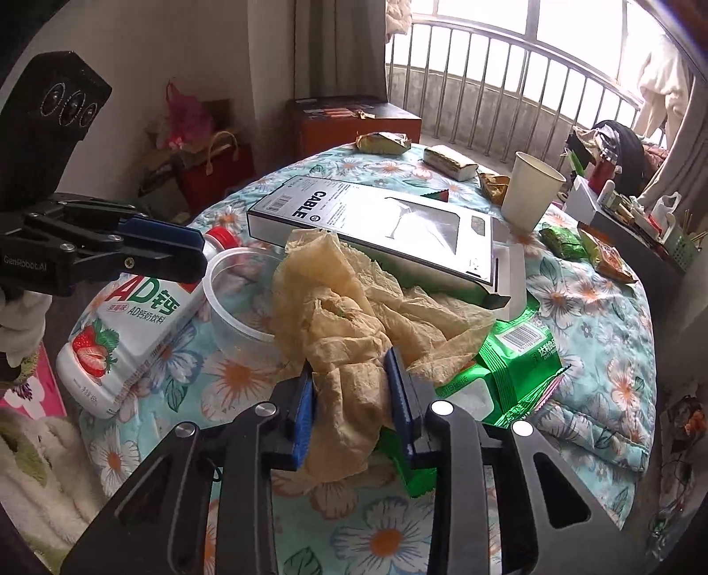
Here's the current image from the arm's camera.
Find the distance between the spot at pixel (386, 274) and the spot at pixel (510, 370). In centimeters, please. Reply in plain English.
The distance of the spot at pixel (386, 274) from the spot at pixel (510, 370) is about 9.1 cm.
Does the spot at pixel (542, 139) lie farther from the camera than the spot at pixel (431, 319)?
Yes
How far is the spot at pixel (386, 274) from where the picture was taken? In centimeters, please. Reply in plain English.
The depth of the spot at pixel (386, 274) is 15.0 cm.
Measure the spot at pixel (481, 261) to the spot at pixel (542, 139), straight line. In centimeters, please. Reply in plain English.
Going straight from the spot at pixel (481, 261) to the spot at pixel (542, 139) covers 218.1 cm.
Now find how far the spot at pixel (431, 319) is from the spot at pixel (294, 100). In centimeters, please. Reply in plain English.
Straight-line distance, the spot at pixel (294, 100) to the spot at pixel (431, 319): 137.8 cm.
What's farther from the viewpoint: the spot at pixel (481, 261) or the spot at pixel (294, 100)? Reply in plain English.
Checking the spot at pixel (481, 261) against the spot at pixel (294, 100), the farther from the camera turns out to be the spot at pixel (294, 100).
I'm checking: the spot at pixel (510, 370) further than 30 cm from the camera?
No
